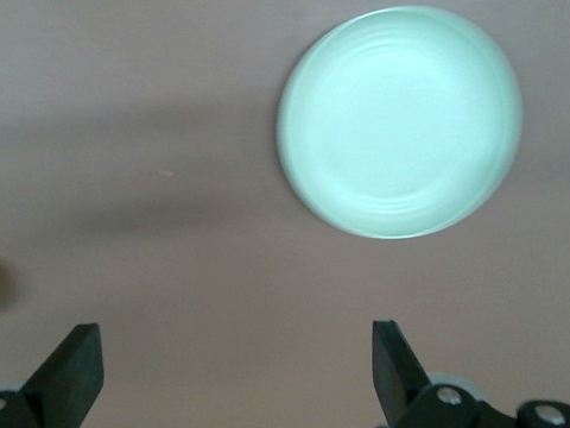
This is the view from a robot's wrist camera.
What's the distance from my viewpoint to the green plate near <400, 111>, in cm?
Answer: The green plate near <400, 111> sits about 46.0 centimeters away.
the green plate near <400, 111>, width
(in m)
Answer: Roughly 0.246 meters.
